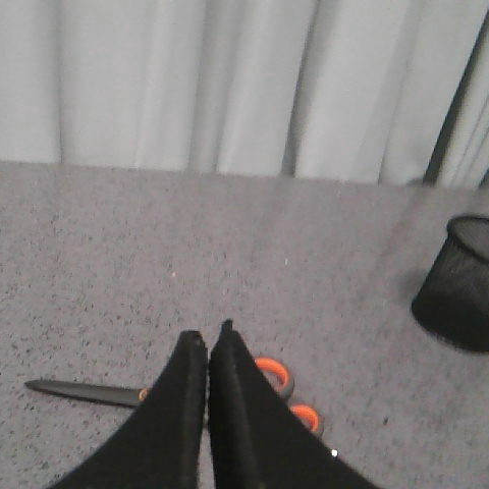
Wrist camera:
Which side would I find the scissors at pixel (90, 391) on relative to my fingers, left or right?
left
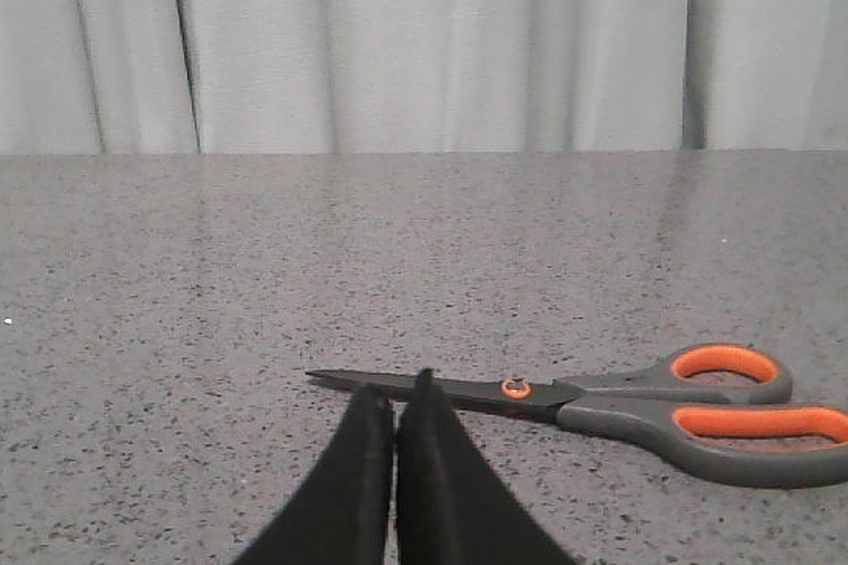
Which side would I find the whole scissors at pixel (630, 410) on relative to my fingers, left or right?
right
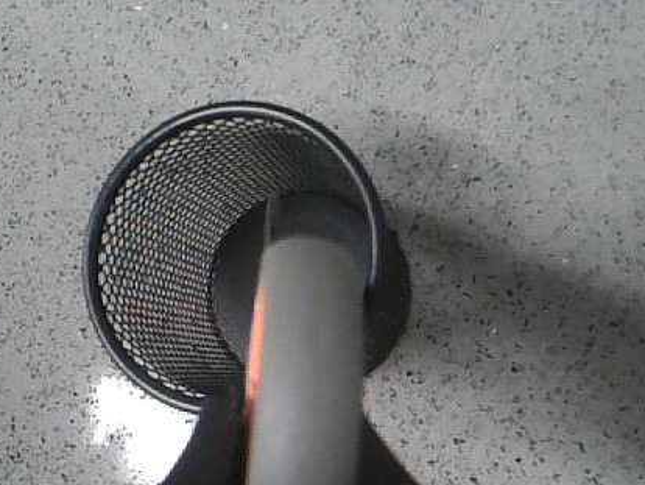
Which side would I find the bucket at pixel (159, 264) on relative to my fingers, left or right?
left
